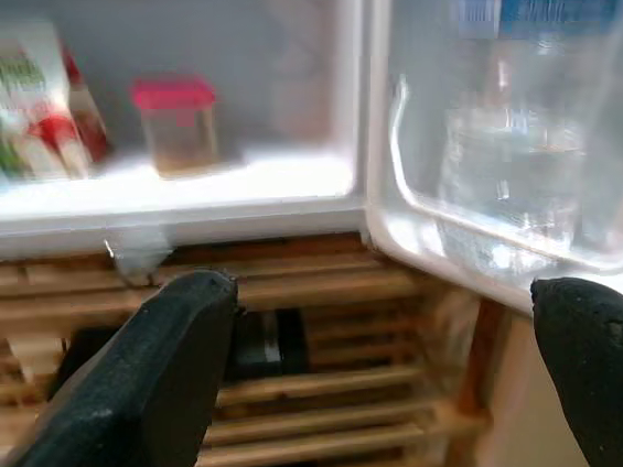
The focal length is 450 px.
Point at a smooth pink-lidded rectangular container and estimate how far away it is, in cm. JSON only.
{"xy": [174, 106], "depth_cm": 37.4}
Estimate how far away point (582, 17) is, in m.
0.156
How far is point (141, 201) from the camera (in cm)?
36.0
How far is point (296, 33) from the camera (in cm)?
49.2
